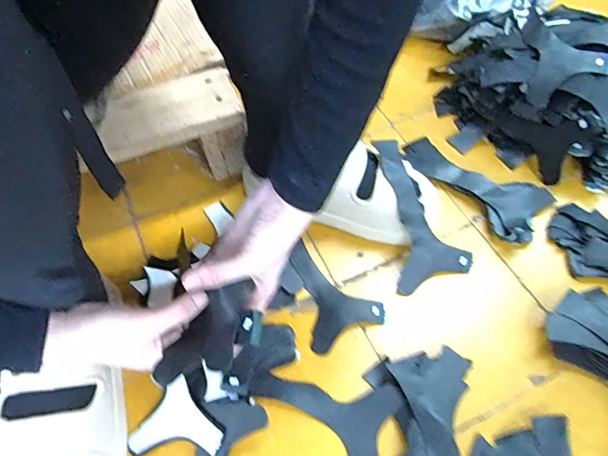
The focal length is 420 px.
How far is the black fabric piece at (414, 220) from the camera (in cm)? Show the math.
Edge pixels: (382, 140), (408, 295)
Physical size ≈ 18.9 cm
Size in the image = sqrt((408 - 382)^2 + (295 - 140)^2) = 157 px
Distance = focal length * physical size / size in the image = 420 * 18.9 / 157 = 50.6 cm
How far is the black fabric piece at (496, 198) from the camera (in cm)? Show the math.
Edge pixels: (403, 147), (546, 207)
Physical size ≈ 20.9 cm
Size in the image = sqrt((546 - 403)^2 + (207 - 147)^2) = 155 px
Distance = focal length * physical size / size in the image = 420 * 20.9 / 155 = 56.6 cm
